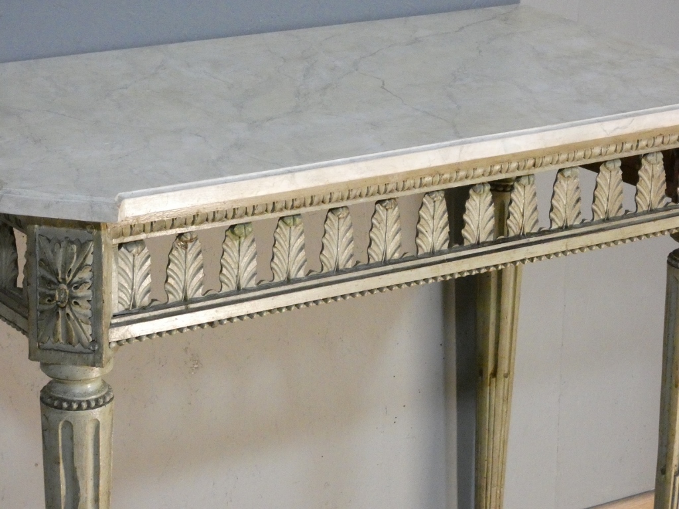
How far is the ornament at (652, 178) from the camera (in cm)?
287.9
